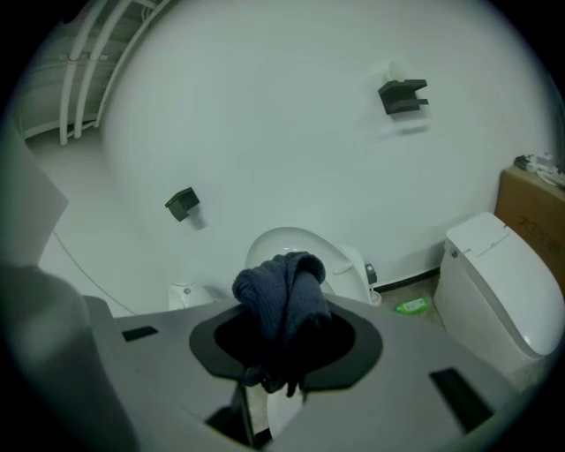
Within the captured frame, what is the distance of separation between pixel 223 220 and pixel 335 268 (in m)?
0.640

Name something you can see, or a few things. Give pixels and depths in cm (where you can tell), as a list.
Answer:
- raised seat (346, 259): 28.1 cm
- cloth (287, 291)

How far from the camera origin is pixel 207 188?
63.5 cm

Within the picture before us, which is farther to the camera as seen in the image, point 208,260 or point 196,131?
point 208,260

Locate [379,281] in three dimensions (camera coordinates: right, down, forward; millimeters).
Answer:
(600, 344, 714)

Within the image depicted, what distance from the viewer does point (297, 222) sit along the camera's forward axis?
627 millimetres

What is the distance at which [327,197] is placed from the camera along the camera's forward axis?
54.4 centimetres

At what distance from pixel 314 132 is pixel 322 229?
414mm

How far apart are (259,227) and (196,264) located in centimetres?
76.6

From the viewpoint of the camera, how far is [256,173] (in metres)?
0.554

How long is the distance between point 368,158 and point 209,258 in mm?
1122

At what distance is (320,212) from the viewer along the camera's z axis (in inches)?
22.94

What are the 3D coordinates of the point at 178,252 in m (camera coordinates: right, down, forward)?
(-0.936, 0.219, 0.987)

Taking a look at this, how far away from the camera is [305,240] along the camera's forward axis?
30.5 cm

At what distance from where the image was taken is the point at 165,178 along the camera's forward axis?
654 mm

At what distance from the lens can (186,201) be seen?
62.9 cm

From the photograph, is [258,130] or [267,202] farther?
[267,202]

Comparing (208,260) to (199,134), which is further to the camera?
(208,260)
